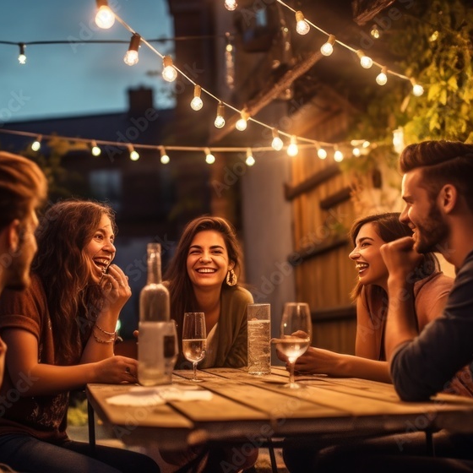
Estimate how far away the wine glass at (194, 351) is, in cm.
250.8
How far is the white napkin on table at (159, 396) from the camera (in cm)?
204.1
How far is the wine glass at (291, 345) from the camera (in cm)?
229.1
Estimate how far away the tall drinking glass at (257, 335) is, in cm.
294.3
